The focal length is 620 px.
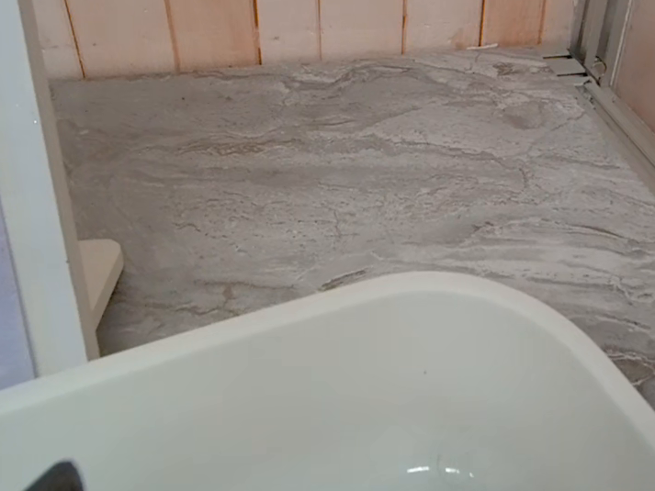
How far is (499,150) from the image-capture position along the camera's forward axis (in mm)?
363

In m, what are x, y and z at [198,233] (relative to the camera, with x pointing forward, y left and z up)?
(0.327, 0.064, 0.008)

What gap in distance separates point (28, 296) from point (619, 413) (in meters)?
0.181

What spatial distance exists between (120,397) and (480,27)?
1.309 ft

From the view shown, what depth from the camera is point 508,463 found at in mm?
199

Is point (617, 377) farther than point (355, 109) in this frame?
No

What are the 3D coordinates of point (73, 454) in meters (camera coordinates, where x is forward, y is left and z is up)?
(0.183, 0.066, -0.050)

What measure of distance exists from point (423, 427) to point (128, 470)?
3.49 inches

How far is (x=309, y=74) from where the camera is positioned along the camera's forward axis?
1.448 ft

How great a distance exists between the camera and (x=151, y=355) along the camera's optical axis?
18.1 cm

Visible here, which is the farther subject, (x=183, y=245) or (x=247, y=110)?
(x=247, y=110)

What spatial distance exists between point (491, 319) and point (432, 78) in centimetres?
27.9

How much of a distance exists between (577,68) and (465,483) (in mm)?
356

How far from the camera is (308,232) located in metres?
0.322

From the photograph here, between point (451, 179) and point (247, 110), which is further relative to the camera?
point (247, 110)

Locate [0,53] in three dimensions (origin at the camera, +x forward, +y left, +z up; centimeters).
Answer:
(18.4, 9.4, 5.3)

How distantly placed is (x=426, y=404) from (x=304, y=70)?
0.985ft

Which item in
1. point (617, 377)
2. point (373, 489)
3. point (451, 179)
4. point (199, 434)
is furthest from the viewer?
point (451, 179)

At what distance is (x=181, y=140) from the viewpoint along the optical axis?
38.9 centimetres

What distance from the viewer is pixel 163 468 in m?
0.195

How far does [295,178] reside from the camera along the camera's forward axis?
35.5cm

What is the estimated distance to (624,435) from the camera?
15.9cm

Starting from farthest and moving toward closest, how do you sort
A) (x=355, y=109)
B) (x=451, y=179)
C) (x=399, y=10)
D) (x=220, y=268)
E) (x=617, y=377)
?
1. (x=399, y=10)
2. (x=355, y=109)
3. (x=451, y=179)
4. (x=220, y=268)
5. (x=617, y=377)
